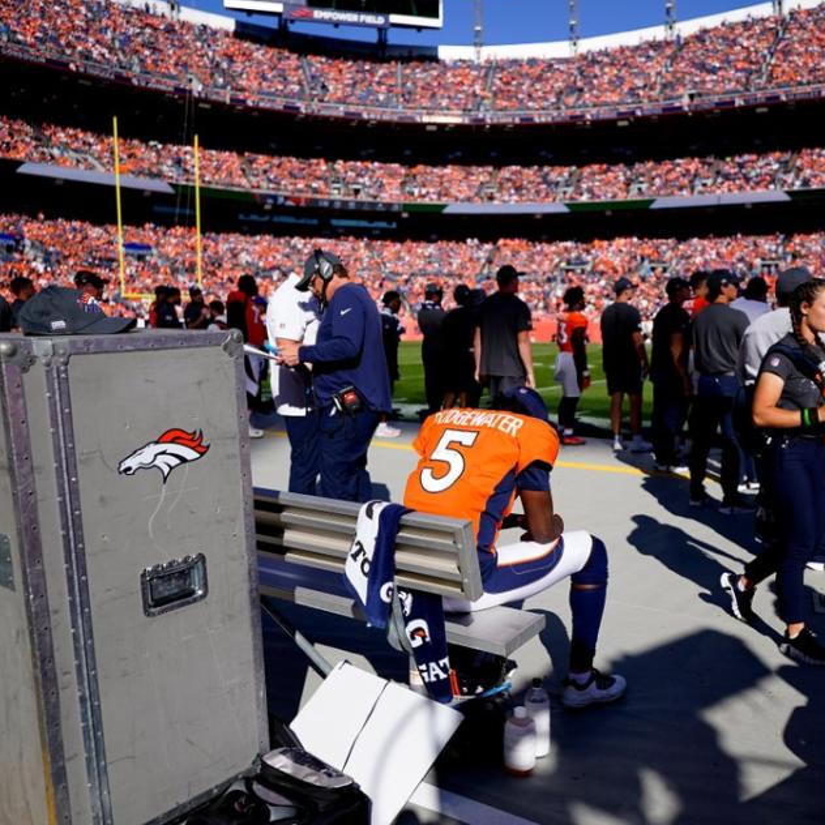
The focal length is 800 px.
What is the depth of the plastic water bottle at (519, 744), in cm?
301.8
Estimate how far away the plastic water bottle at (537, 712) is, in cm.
310.4
